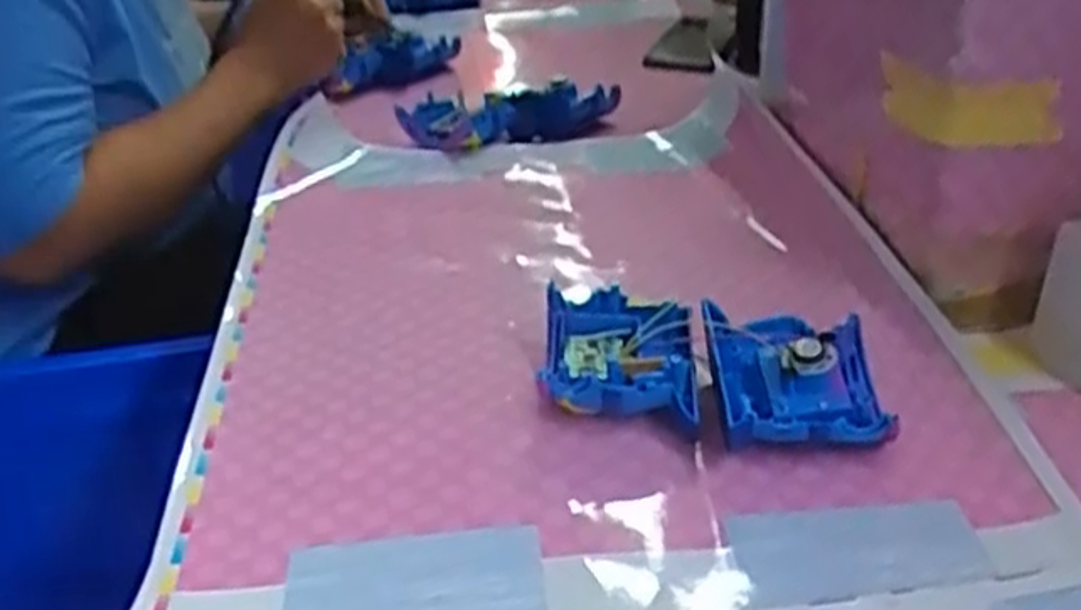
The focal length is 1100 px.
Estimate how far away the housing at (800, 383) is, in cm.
54.6
